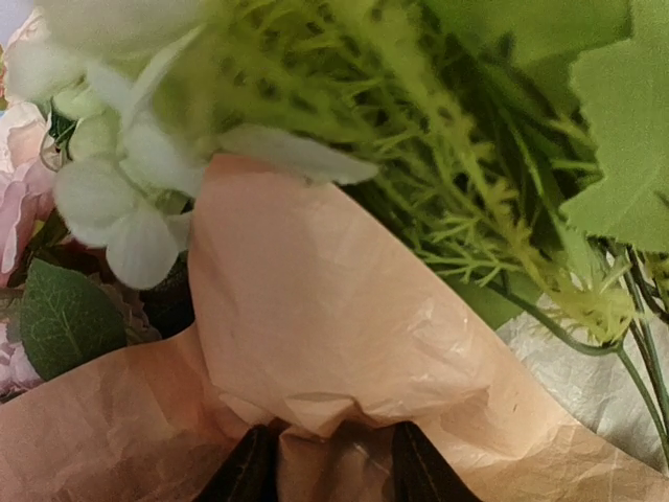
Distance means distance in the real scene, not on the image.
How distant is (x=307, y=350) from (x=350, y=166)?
3.9 cm

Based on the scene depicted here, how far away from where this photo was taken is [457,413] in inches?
3.27

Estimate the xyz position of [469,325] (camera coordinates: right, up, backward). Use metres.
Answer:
(0.032, -0.016, -0.074)

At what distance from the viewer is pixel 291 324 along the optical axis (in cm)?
7.3

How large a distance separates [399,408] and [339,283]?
35mm

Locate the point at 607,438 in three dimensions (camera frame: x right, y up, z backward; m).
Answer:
(0.092, -0.061, -0.080)

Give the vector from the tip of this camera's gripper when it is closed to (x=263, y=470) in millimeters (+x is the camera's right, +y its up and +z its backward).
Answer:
(-17, 3, 20)

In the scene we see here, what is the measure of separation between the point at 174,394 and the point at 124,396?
0.049 ft

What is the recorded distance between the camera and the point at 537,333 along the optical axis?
3.59 inches

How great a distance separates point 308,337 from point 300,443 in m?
0.03

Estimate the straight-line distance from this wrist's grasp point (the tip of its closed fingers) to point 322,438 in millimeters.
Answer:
15

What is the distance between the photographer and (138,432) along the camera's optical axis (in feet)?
0.26

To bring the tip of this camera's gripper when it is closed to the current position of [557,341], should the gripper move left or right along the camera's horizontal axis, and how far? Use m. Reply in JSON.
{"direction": "right", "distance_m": 0.067}

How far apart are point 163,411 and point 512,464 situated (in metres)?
0.10

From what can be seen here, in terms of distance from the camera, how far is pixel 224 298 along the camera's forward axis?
74mm

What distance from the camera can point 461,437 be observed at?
8.5 cm

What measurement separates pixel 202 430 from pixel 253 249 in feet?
0.18

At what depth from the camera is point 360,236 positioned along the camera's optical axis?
0.221 ft

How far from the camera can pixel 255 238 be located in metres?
0.07

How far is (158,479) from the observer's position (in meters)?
0.08

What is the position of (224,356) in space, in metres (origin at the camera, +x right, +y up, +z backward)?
(-0.024, -0.024, -0.079)
